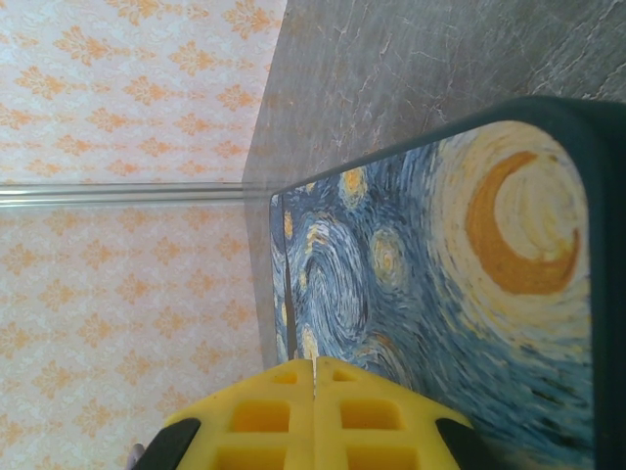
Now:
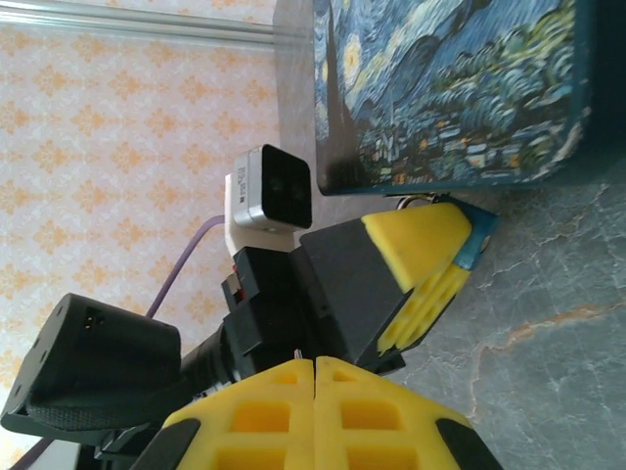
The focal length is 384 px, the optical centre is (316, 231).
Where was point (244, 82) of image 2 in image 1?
[216, 237]
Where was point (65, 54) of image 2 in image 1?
[36, 231]
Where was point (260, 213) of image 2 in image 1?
out of view
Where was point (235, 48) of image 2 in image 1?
[207, 205]
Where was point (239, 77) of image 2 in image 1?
[211, 233]
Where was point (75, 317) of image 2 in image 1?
moved
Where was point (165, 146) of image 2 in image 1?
[137, 312]
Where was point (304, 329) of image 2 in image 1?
out of view
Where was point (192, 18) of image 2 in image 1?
[164, 184]
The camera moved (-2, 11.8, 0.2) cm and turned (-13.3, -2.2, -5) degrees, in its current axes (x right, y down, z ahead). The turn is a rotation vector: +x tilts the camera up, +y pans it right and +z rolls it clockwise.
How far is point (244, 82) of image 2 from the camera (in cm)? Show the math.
Same point in image 1: (216, 237)
Lens distortion: small
With the camera's turn undone = (216, 237) rotated by (13.3, 2.2, 5) degrees = (233, 139)
Shift in y = 139 − 82 = 57 px
Pixels from centre = 139 − 231 = -92 px
Depth = (focal length × move down − pixels from centre × move ahead) ÷ shift = (384 × 11.8 − (-92) × 0.2) ÷ 57 = (4531.2 − (-18.4)) ÷ 57 = 4549.6 ÷ 57 = 79.8 cm
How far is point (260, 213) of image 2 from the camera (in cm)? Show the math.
Same point in image 1: out of view, so can't triangulate
Depth ≈ 19.0 cm
